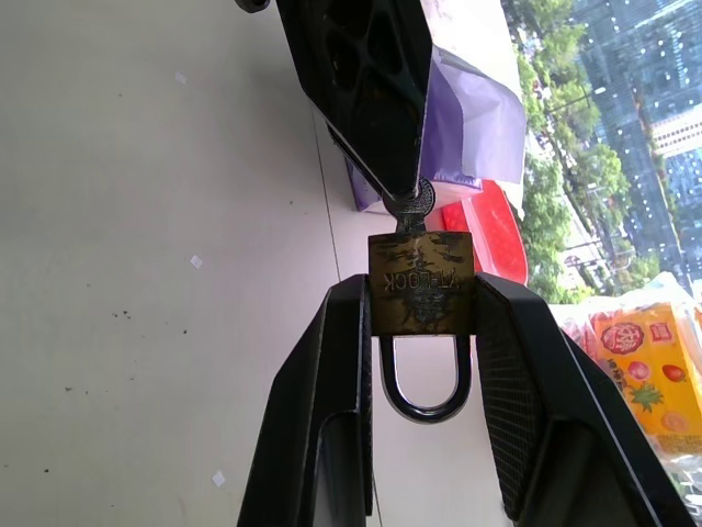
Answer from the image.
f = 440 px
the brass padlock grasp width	0.9 inches
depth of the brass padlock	3.7 inches
